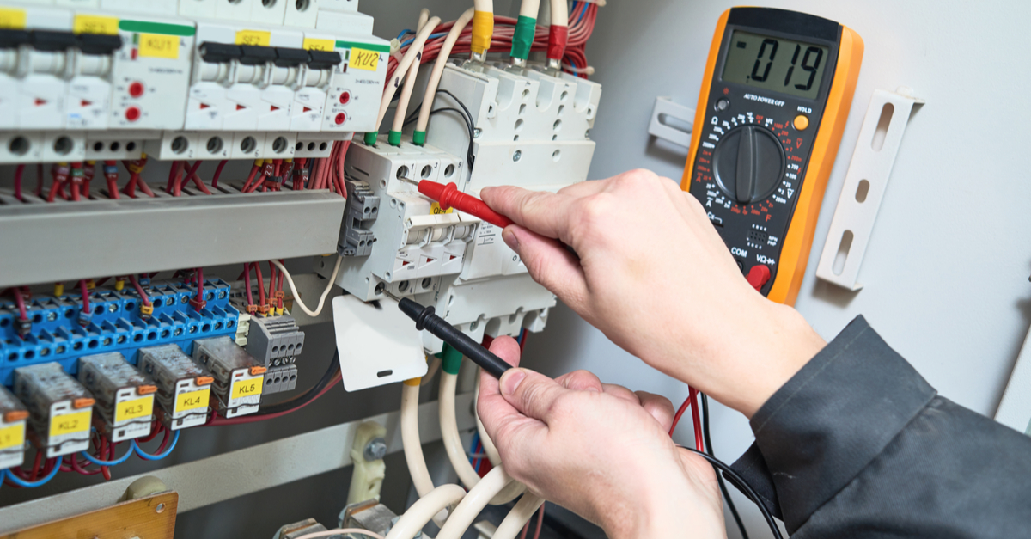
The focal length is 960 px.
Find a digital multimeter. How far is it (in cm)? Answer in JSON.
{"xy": [771, 135], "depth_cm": 63.2}
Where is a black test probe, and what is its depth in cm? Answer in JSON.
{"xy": [453, 337], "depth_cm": 52.4}
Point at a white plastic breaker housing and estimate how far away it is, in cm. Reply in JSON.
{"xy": [510, 156], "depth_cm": 60.6}
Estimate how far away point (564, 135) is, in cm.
64.4
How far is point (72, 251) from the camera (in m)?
0.44
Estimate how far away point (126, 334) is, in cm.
48.6
